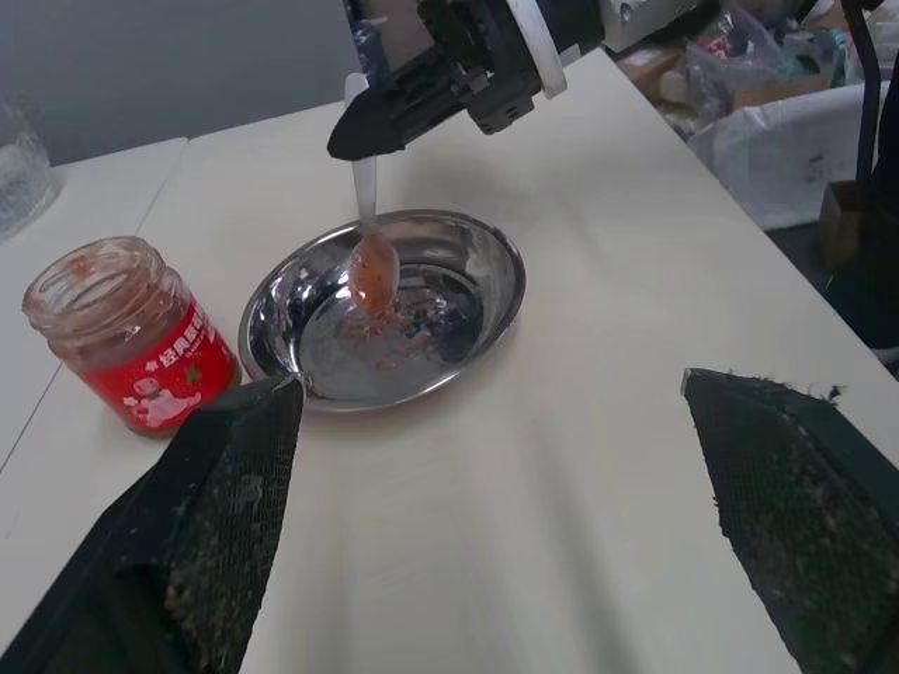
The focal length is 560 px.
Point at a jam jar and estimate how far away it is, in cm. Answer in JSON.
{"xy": [114, 309], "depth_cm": 21.6}
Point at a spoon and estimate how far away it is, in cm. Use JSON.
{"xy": [372, 259], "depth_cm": 28.3}
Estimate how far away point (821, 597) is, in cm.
6.6
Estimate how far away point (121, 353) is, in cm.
22.1
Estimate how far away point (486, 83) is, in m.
0.24
